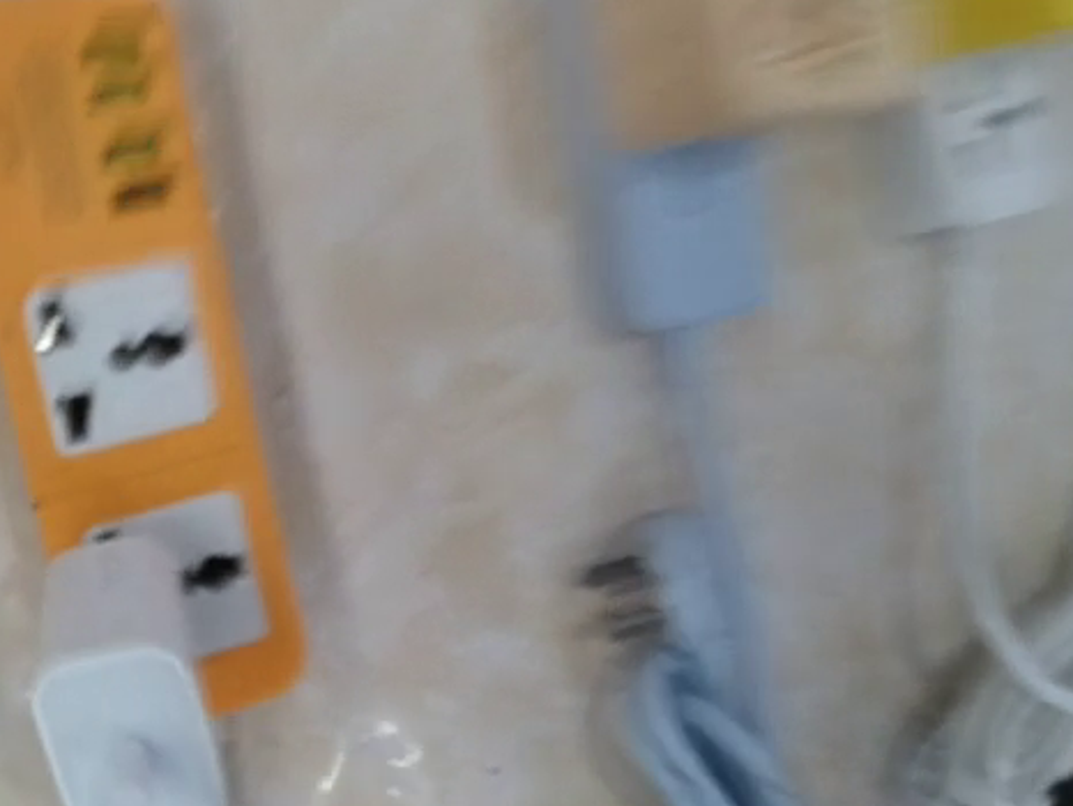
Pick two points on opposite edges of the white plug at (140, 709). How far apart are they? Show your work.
Real size ≈ 2.8 cm
Edges: (40, 731), (202, 697)
Size in pixels = √((202 - 40)² + (731 - 697)²) = 166 px
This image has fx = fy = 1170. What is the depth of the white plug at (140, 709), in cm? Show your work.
Distance from the camera = focal length × real size / size in pixels = 1170 × 2.8 / 166 = 19.7 cm
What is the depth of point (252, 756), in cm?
28.1
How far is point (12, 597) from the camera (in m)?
0.257
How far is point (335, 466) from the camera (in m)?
0.290
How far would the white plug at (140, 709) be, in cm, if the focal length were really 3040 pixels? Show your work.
Distance from the camera = focal length × real size / size in pixels = 3040 × 2.8 / 166 = 51.3 cm
